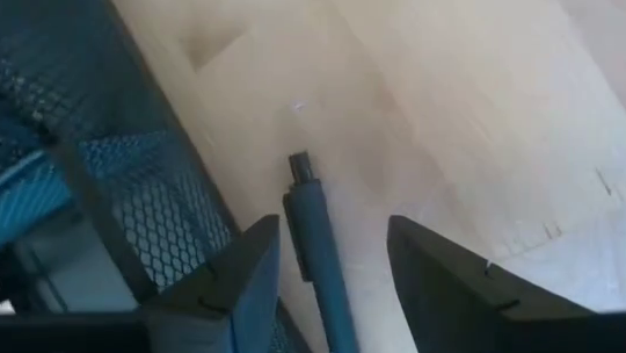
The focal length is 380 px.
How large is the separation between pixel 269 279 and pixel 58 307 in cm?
11.2

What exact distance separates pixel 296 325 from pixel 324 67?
85 mm

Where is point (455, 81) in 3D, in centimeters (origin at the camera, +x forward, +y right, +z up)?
(10.4, 3.9, 2.6)

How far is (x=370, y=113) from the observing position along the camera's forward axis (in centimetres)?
11.2

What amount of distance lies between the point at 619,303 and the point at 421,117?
0.074m

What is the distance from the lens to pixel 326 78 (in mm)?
113

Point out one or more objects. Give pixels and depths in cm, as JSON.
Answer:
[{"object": "dark pen", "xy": [320, 265], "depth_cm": 11.7}]

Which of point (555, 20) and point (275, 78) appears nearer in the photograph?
point (555, 20)

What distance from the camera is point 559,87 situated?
0.099 meters

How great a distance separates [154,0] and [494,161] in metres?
0.116

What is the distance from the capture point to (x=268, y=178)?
0.123 m

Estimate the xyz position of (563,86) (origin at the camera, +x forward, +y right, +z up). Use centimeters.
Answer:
(9.8, 6.5, 2.3)

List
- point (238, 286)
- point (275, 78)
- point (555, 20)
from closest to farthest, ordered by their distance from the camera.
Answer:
point (238, 286)
point (555, 20)
point (275, 78)

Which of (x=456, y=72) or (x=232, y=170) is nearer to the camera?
(x=456, y=72)

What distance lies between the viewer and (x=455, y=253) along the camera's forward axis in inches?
3.06

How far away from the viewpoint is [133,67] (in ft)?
0.401

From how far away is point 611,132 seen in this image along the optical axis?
9.8 centimetres

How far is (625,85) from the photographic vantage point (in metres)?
0.095
